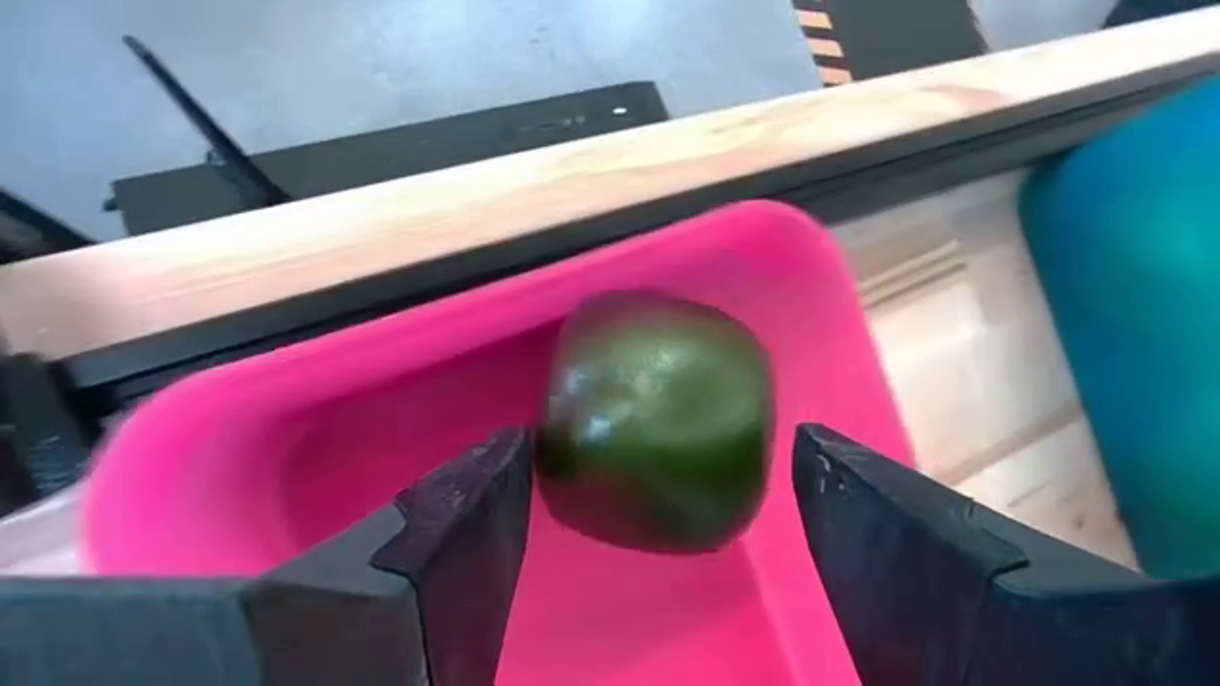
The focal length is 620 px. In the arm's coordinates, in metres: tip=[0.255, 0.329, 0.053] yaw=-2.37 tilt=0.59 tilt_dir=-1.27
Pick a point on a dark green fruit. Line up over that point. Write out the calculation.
Dark green fruit: pixel (654, 448)
Going straight down, the gripper lands at: (670, 455)
Gap right in the picture ≈ -0.006 m
Gap up in the picture ≈ 0.001 m
Picture right, in the arm's axes = (cos(yaw), sin(yaw)) = (cos(-2.37), sin(-2.37)) = (-0.717, -0.697)
Picture up, in the arm's axes = (-sin(yaw), cos(yaw)) = (0.697, -0.717)
Move = gap right × picture right + gap up × picture up = -0.006 × (-0.717, -0.697) + 0.001 × (0.697, -0.717) = (0.005, 0.003) m
New position = tip + move = (0.255, 0.329) + (0.005, 0.003) = (0.260, 0.332) m
Distance to move = √(0.005² + 0.003²) = 0.006 m
Lined up before the move (within 0.02 m)? 0.006 < 0.02, so yes
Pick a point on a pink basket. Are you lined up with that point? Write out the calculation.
Pink basket: pixel (277, 444)
Going straight down, the gripper lands at: (670, 455)
Gap right in the picture ≈ -0.074 m
Gap up in the picture ≈ 0.003 m
Picture right, in the arm's axes = (cos(yaw), sin(yaw)) = (cos(-2.37), sin(-2.37)) = (-0.717, -0.697)
Picture up, in the arm's axes = (-sin(yaw), cos(yaw)) = (0.697, -0.717)
Move = gap right × picture right + gap up × picture up = -0.074 × (-0.717, -0.697) + 0.003 × (0.697, -0.717) = (0.055, 0.049) m
New position = tip + move = (0.255, 0.329) + (0.055, 0.049) = (0.310, 0.378) m
Distance to move = √(0.055² + 0.049²) = 0.074 m
Lined up (within 0.02 m)? 0.074 ≥ 0.02, so no
